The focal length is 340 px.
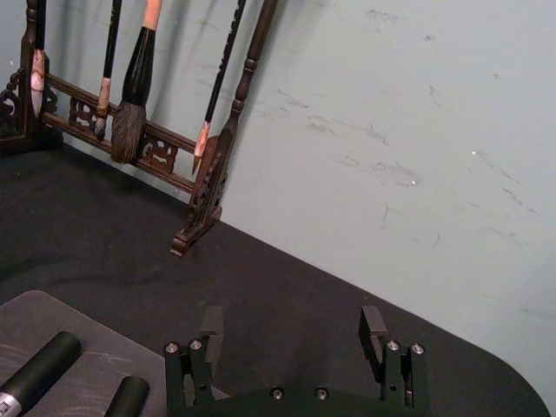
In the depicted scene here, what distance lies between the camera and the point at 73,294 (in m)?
0.275

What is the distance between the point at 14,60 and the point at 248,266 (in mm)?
436

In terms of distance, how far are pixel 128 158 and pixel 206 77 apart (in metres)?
0.127

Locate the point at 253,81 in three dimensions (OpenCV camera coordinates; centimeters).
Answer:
(-2.5, -14.0, 37.6)

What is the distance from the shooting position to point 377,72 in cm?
33.6

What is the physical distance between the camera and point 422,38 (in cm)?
31.4

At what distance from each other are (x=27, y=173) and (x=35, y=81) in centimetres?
10.4

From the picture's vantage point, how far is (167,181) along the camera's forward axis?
38.5cm

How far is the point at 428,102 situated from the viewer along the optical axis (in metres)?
0.331

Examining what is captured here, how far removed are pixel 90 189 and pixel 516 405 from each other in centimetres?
51.6

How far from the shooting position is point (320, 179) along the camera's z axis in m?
0.392

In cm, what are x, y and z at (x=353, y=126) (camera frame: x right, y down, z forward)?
(8.2, -8.7, 36.1)

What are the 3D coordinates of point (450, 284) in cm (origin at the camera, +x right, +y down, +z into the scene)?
(19.9, 8.7, 38.7)

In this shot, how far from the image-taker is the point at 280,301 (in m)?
0.354

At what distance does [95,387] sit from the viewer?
22.0cm

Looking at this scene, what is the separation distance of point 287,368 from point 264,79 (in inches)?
11.38

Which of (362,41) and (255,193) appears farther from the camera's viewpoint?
(255,193)

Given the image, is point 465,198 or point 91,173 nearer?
point 465,198

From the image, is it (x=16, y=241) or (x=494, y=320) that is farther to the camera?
(x=494, y=320)

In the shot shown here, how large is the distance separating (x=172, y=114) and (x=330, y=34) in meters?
0.207

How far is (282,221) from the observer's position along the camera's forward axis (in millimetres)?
425

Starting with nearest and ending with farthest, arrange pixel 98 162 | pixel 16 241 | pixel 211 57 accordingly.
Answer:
pixel 16 241 → pixel 211 57 → pixel 98 162

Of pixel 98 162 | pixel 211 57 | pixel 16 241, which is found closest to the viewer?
pixel 16 241
